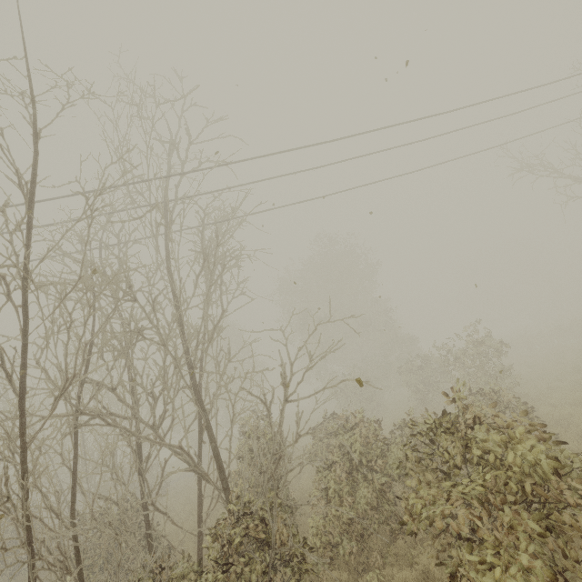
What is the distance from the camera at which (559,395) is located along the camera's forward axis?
1258cm

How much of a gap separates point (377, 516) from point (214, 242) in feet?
33.5

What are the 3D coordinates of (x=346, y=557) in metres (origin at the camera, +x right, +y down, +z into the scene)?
(1.23, 5.85, 6.38)

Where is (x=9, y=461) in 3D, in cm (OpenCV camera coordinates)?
(-467, 283, 483)

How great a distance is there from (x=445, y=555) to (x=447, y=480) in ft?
8.45

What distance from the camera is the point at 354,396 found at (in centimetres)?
2097

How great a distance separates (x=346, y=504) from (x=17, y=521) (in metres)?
6.10

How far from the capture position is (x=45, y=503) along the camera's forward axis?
4152 millimetres

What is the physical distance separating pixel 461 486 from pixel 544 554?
3.17 ft

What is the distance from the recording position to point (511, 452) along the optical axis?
389cm

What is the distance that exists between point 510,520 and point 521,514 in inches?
12.2

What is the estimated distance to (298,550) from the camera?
5375 mm

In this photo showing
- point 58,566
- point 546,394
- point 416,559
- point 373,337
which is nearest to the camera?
point 58,566

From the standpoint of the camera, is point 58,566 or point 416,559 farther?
point 416,559

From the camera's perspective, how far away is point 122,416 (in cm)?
603

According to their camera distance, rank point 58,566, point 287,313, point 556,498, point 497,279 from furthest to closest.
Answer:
point 497,279
point 287,313
point 58,566
point 556,498

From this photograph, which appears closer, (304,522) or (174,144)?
(174,144)

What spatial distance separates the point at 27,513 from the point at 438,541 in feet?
19.0

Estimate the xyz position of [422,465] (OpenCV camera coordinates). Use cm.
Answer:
(222, 294, 492)

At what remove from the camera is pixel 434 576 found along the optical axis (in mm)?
5602

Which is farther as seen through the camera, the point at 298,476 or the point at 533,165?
the point at 533,165

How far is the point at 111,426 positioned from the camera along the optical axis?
5.36m
